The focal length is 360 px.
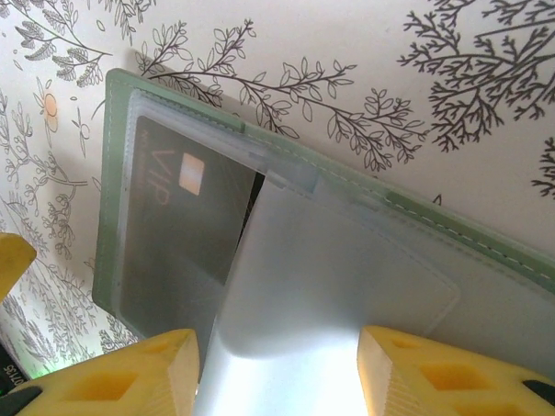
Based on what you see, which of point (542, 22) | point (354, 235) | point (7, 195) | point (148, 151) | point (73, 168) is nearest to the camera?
point (542, 22)

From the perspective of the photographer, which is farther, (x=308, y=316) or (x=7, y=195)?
(x=7, y=195)

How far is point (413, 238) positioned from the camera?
7.9 cm

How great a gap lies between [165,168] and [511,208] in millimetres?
93

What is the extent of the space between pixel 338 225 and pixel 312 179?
1.3 cm

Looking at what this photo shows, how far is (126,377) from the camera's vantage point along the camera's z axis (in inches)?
2.75

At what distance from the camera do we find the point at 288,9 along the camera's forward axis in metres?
0.090

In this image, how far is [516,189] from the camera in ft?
0.235

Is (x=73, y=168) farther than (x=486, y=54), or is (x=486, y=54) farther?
(x=73, y=168)

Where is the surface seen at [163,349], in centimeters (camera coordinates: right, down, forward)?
(-2.5, 3.1, 7.8)

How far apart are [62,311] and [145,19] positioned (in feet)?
0.563

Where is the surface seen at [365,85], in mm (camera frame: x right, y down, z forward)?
(21, -29, 84)

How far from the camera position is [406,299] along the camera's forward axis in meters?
0.084

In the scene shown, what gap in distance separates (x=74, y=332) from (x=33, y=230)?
0.064 m

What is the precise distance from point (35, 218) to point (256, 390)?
0.166m

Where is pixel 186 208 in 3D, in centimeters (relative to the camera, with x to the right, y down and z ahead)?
(-2.9, 0.0, 11.2)

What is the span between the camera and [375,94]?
83 mm

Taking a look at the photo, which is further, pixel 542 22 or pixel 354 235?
pixel 354 235

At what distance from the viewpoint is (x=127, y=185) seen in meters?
0.128

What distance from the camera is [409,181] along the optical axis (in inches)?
3.26

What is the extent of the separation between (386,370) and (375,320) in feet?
0.053

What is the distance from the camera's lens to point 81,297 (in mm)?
188

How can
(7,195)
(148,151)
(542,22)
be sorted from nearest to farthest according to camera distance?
1. (542,22)
2. (148,151)
3. (7,195)
